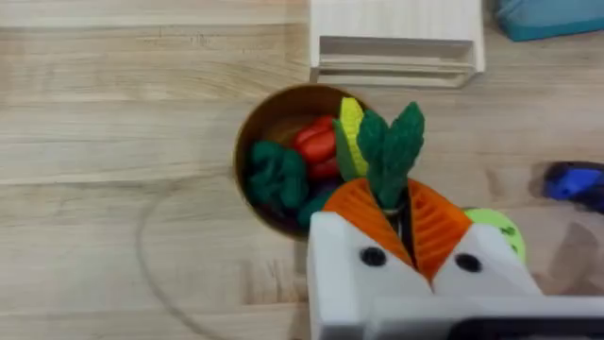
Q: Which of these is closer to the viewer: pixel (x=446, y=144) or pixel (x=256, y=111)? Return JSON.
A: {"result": "pixel (x=256, y=111)"}
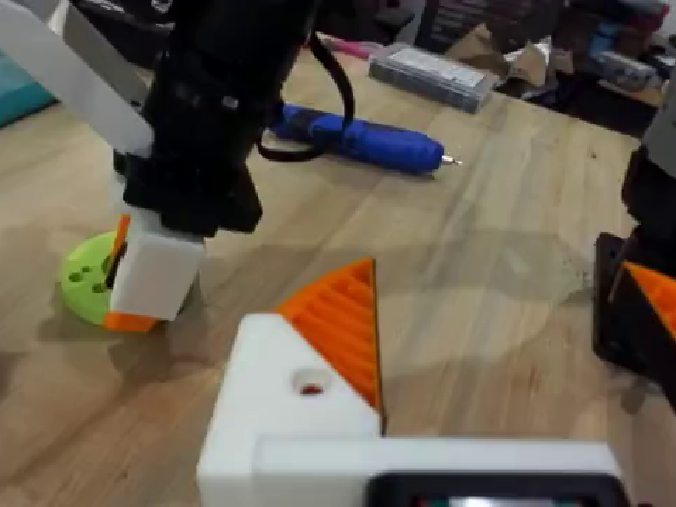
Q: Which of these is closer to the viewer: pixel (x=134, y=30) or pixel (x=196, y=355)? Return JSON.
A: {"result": "pixel (x=196, y=355)"}
